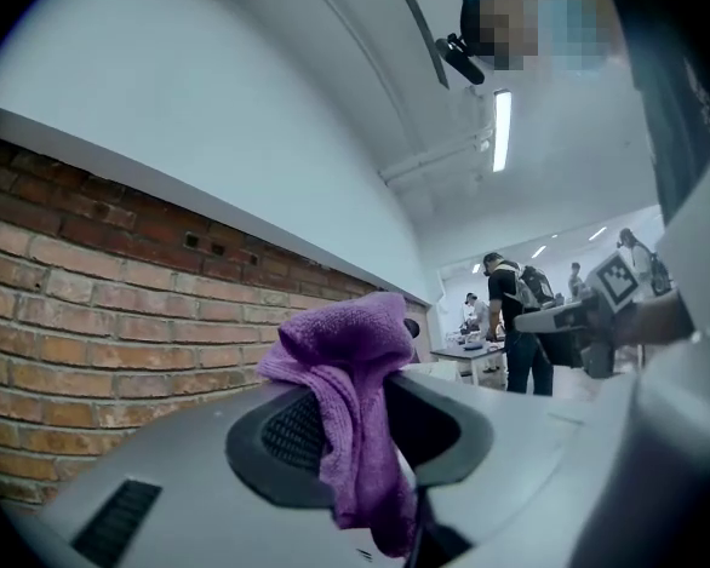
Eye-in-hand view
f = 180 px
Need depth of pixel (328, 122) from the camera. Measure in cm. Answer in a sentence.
Pixel (328, 122) lies at roughly 100.6 centimetres from the camera.
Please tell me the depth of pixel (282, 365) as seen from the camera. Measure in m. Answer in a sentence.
Pixel (282, 365) appears at a camera distance of 0.085 metres.
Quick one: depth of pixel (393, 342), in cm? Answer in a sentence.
The range from the camera to pixel (393, 342) is 8.6 centimetres.
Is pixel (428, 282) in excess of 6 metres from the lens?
No
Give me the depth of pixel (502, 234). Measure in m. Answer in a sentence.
Measured from the camera, pixel (502, 234) is 2.466 metres away.
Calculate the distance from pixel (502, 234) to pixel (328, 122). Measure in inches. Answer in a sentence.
As the crow flies, pixel (502, 234) to pixel (328, 122) is 117.0 inches.
